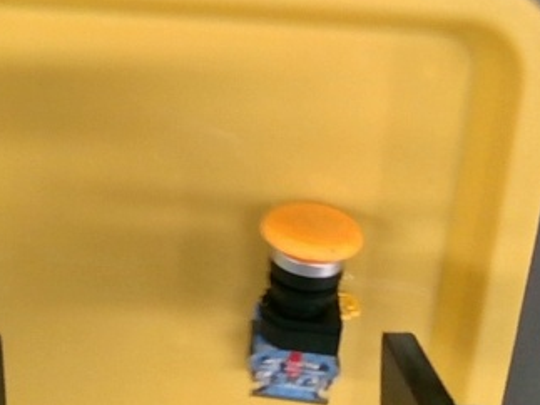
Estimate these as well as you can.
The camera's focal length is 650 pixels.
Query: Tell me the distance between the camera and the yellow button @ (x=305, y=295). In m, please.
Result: The picture puts the yellow button @ (x=305, y=295) at a depth of 0.254 metres.
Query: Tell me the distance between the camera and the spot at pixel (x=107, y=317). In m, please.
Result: The picture puts the spot at pixel (x=107, y=317) at a depth of 0.295 metres.
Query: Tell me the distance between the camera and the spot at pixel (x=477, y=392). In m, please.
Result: The picture puts the spot at pixel (x=477, y=392) at a depth of 0.276 metres.
